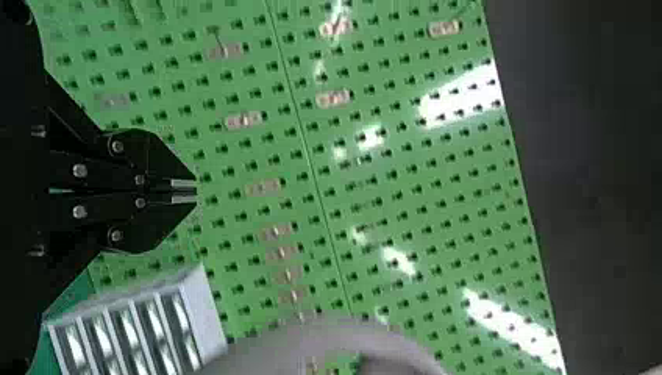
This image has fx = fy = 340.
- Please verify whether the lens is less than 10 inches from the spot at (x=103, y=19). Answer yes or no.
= No
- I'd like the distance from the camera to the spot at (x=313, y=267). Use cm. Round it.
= 75
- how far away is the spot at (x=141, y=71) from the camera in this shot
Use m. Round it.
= 0.69
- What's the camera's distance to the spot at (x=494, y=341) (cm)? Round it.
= 82
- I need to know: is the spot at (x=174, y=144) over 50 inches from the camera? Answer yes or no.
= No
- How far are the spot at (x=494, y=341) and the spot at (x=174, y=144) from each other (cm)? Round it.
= 87
